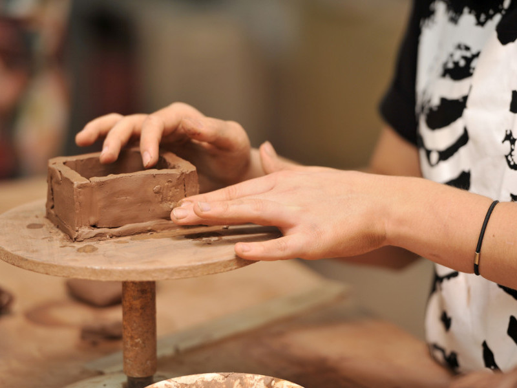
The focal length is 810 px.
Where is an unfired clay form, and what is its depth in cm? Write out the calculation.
Position in the image: (116, 193)
Edges: (46, 201), (198, 185)
Size in pixels = sqrt((198 - 46)^2 + (201 - 185)^2) = 153 px
Physical size: about 12.6 cm
Distance = focal length * physical size / size in pixels = 810 * 12.6 / 153 = 66.7 cm
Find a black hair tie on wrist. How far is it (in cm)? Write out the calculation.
Position in the image: (481, 238)
Edges: (474, 272), (494, 200)
Size in pixels = sqrt((494 - 474)^2 + (272 - 200)^2) = 75 px
Physical size: about 5.9 cm
Distance = focal length * physical size / size in pixels = 810 * 5.9 / 75 = 63.7 cm
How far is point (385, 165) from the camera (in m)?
0.930
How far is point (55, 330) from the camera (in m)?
0.848
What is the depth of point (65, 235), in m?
0.665
